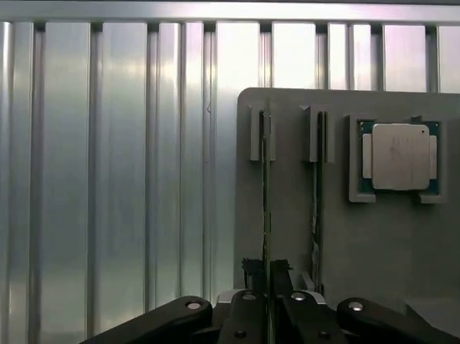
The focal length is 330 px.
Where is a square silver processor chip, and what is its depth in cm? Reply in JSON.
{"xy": [400, 145], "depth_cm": 20.9}
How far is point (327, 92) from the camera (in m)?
0.23
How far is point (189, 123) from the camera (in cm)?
23.0
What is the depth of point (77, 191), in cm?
22.5
